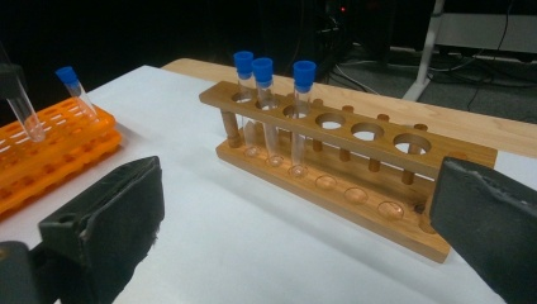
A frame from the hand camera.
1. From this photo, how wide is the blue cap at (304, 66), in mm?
about 14 mm
